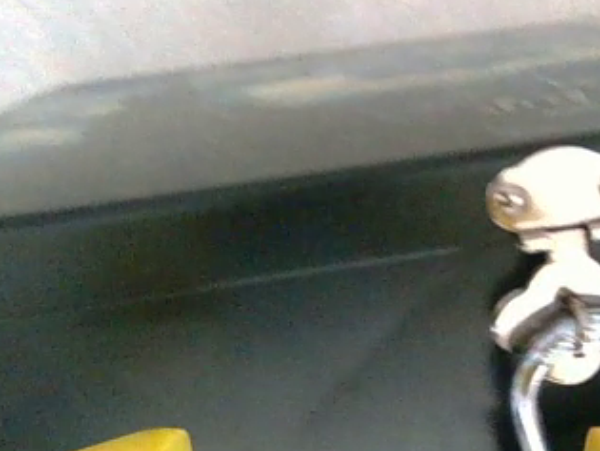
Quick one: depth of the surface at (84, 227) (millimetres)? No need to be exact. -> Its depth is about 112 millimetres.
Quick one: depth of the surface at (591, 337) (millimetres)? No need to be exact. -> Its depth is about 112 millimetres.
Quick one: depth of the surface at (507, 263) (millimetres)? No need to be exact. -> Its depth is about 115 millimetres.
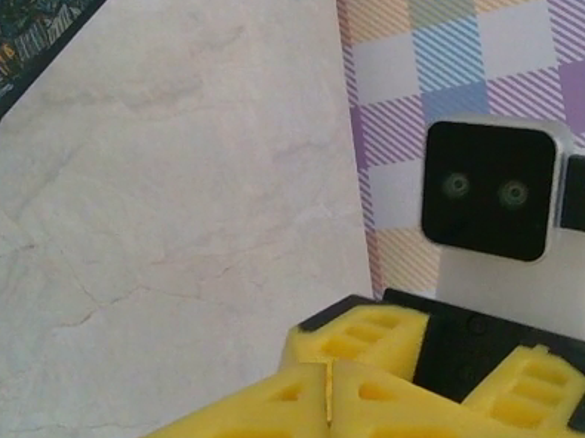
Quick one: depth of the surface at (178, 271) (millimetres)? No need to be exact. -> Its depth is about 413 millimetres.
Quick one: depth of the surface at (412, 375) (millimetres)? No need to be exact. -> Its depth is about 168 millimetres.
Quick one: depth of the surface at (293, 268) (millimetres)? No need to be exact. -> Its depth is about 561 millimetres.
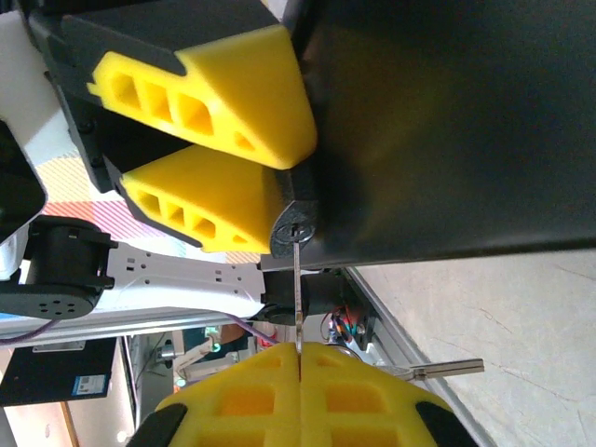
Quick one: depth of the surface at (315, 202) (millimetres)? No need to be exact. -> Its depth is about 102 millimetres.
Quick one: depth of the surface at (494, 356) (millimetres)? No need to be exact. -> Its depth is about 276 millimetres.
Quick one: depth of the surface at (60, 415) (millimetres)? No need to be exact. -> Its depth is about 3371 millimetres.
